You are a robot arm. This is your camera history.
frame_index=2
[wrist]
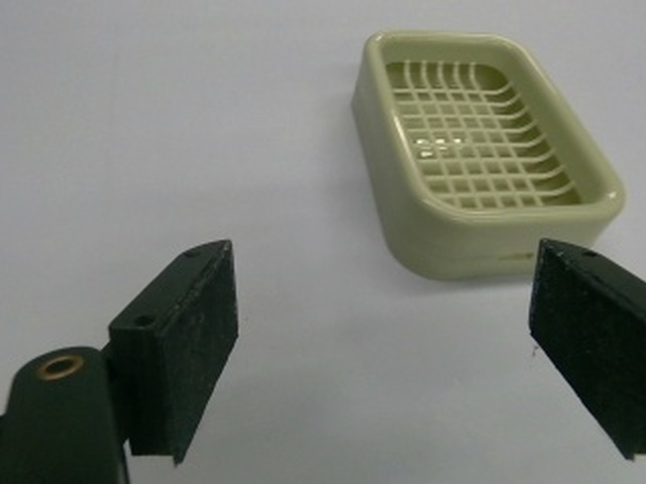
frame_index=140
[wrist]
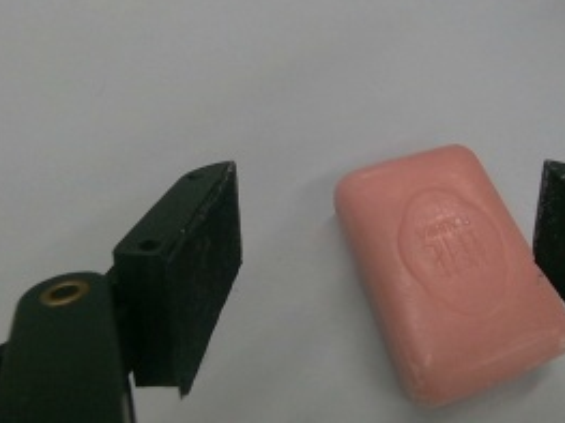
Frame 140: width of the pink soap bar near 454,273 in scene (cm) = 5.2
